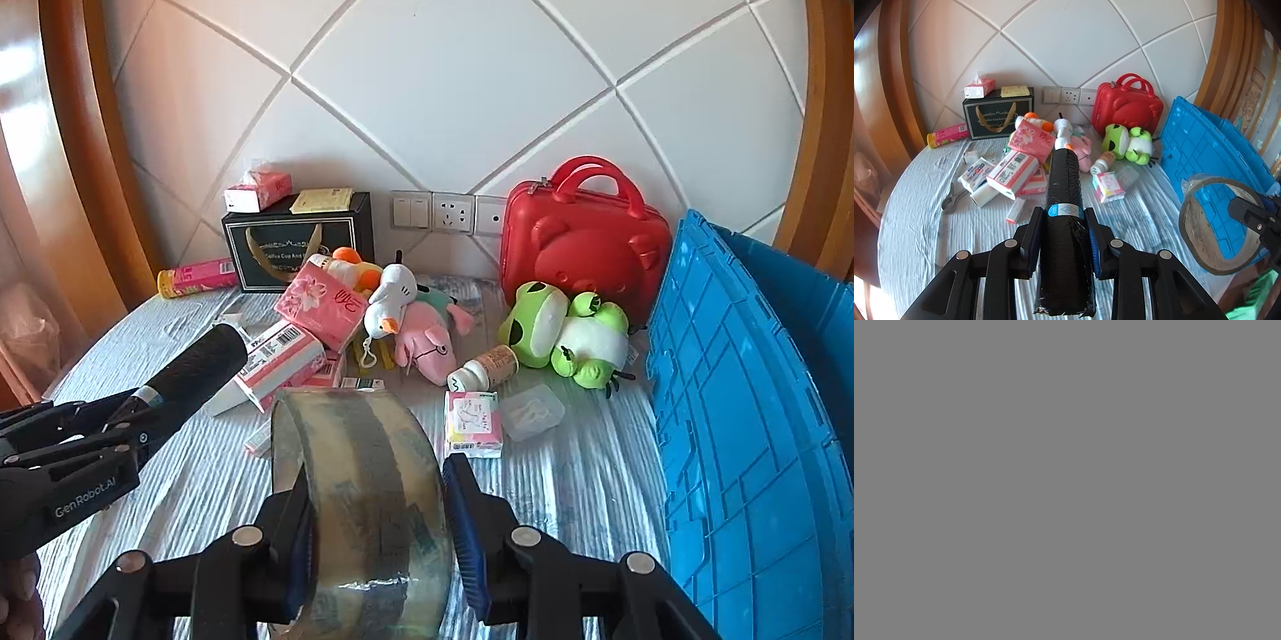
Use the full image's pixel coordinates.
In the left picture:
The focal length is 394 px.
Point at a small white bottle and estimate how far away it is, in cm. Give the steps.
Pixel: (485, 370)
Opposite edges: (450, 391), (516, 357)
Apparent span = √((516 − 450)² + (391 − 357)²) = 74 px
Physical span ≈ 11.1 cm
Depth = focal length × physical span / apparent span = 394 × 11.1 / 74 = 59.1 cm
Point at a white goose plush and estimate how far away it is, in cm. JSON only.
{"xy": [390, 307], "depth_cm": 53.0}
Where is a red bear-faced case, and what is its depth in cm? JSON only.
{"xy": [582, 248], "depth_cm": 54.6}
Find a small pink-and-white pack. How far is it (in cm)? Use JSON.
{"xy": [470, 421], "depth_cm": 48.7}
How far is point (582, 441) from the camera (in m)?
0.50
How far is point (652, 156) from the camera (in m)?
0.54
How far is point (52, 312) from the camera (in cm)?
108.5
